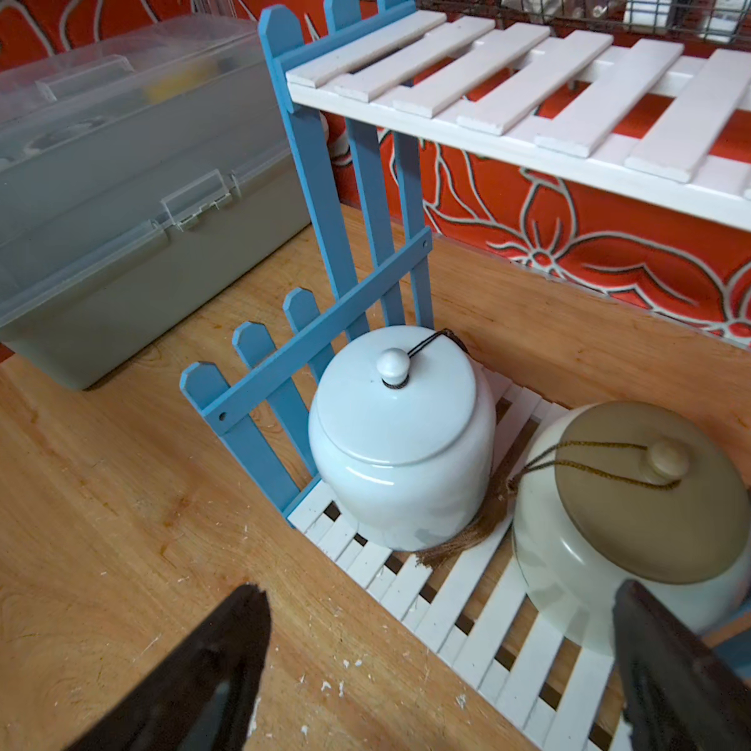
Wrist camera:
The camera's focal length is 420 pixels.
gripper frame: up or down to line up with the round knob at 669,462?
down

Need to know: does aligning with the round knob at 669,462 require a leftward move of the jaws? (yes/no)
No

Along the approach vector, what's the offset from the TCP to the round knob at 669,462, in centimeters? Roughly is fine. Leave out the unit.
10

